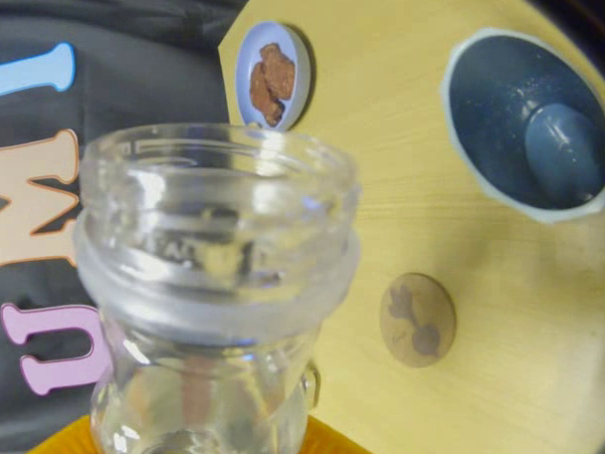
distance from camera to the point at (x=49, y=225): 56 centimeters
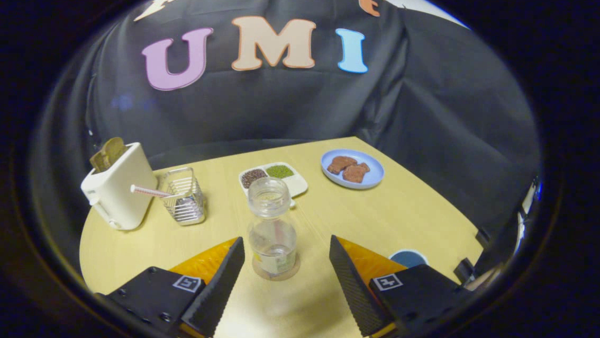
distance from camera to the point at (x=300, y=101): 70 centimeters
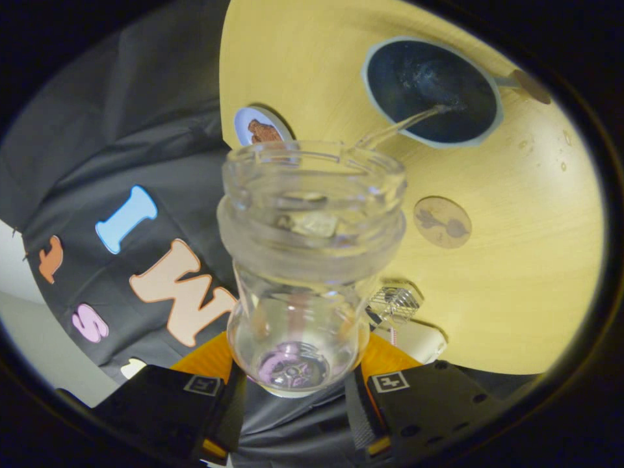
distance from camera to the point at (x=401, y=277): 43 centimeters
